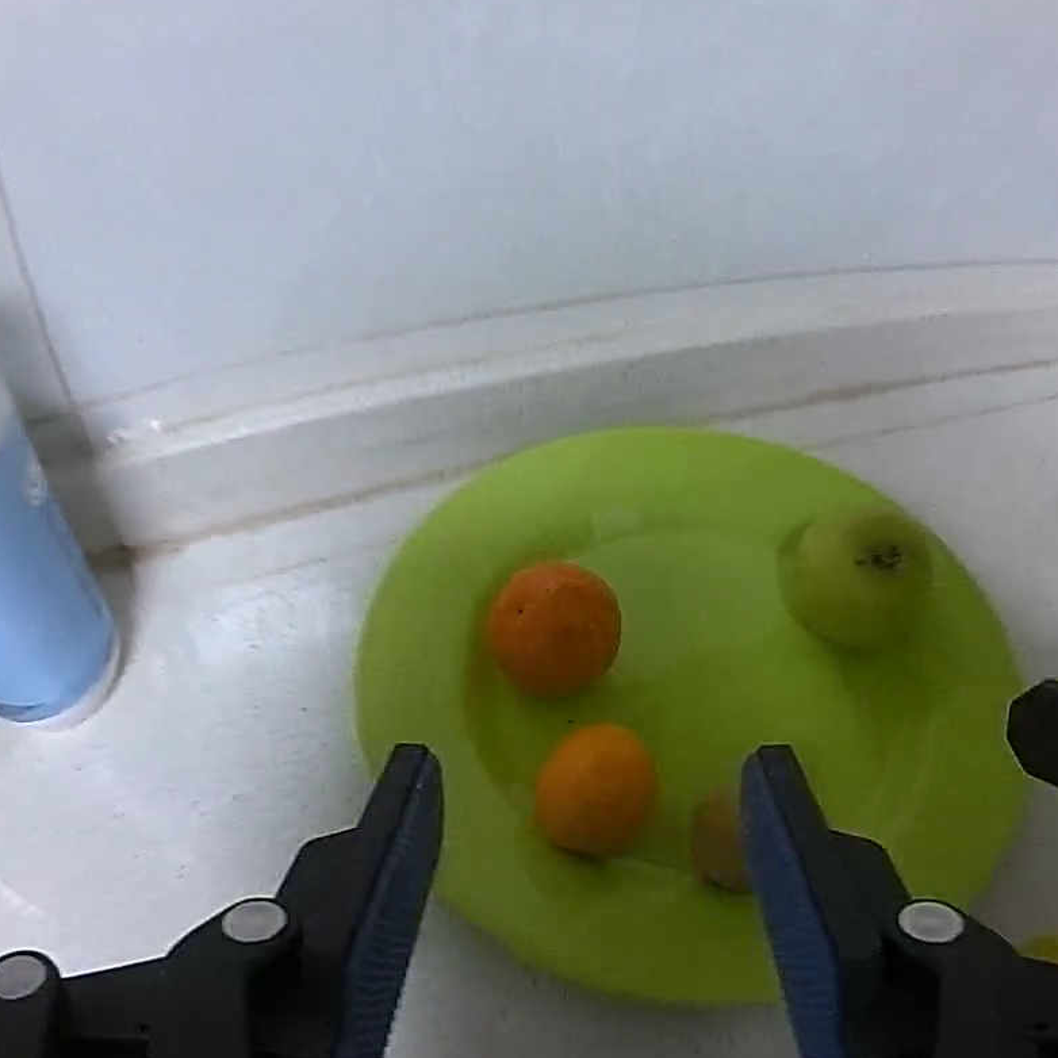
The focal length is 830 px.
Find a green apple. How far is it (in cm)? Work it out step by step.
Location: (853, 572)
Edge pixels: (857, 512), (857, 650)
Apparent size = 650 - 512 = 138 px
Actual size ≈ 4.5 cm
Distance from the camera = focal length * actual size / apparent size = 830 * 4.5 / 138 = 27.1 cm
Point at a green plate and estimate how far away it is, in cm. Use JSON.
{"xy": [686, 518], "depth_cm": 31.5}
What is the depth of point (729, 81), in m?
0.27
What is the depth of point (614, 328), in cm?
32.7
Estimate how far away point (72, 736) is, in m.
0.24
